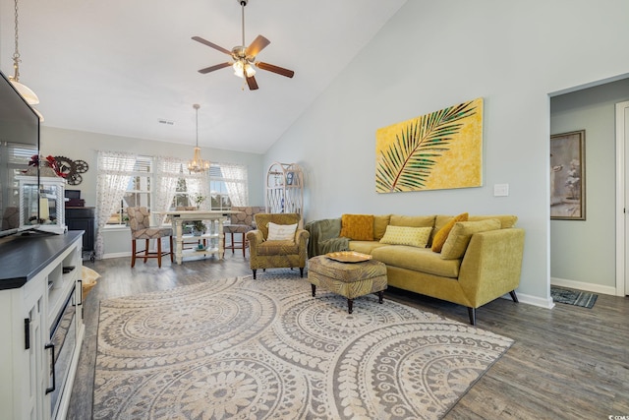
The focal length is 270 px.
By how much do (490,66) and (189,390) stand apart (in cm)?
399

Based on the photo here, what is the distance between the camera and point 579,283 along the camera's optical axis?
316cm

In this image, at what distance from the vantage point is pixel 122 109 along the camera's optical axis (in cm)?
483

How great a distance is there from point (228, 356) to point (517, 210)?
3.03 m

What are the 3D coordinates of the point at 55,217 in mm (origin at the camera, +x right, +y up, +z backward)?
(-2234, -68, -2365)

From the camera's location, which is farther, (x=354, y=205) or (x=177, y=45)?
(x=354, y=205)

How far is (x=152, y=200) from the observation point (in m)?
5.94

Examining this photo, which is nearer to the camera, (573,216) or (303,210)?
(573,216)

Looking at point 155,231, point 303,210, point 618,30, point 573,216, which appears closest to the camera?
point 618,30

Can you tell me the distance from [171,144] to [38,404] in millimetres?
6118

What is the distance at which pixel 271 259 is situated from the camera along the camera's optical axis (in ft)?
12.1

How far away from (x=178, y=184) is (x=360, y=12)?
500cm

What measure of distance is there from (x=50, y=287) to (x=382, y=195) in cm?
379

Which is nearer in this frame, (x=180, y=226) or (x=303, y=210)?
(x=180, y=226)

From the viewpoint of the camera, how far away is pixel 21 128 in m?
1.64

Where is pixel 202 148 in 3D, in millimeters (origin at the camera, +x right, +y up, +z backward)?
(-2661, 1477, -6539)

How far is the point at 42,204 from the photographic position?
213 cm

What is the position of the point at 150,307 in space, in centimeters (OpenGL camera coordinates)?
(-160, -95, -268)

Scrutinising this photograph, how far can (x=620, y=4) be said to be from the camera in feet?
7.50

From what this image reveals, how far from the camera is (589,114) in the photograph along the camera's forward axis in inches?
122

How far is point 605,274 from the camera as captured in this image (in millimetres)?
2998

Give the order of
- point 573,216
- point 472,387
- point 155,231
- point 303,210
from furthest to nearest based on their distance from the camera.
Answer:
point 303,210 → point 155,231 → point 573,216 → point 472,387

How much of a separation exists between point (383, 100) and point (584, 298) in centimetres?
341
